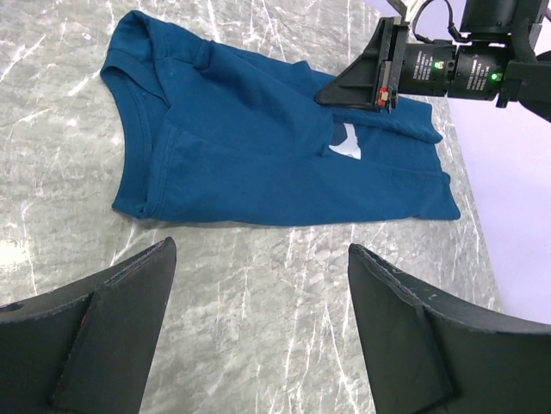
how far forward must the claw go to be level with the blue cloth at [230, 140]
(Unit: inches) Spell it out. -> Eight inches
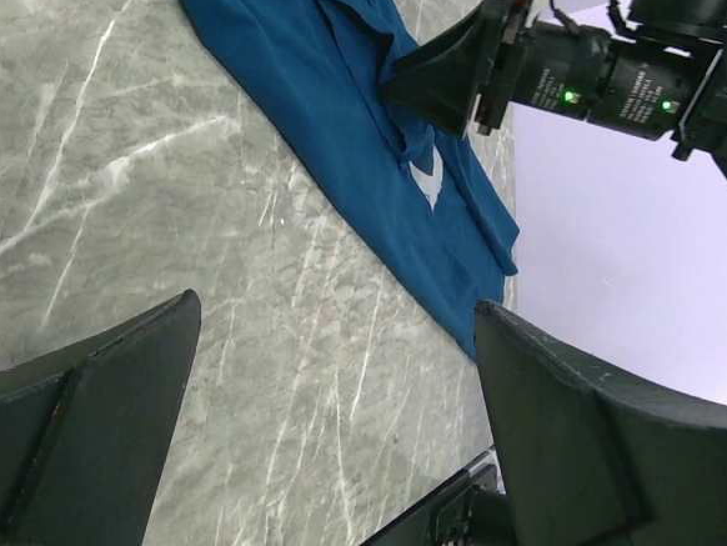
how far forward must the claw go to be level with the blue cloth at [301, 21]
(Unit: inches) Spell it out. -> Ten inches
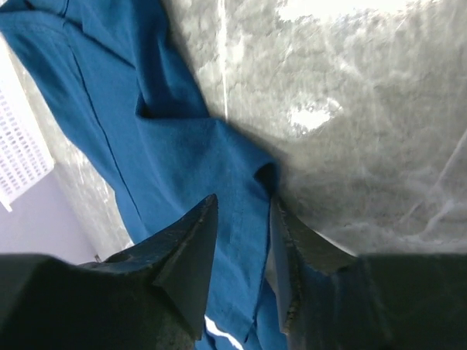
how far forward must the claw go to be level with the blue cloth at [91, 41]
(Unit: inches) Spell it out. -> Four inches
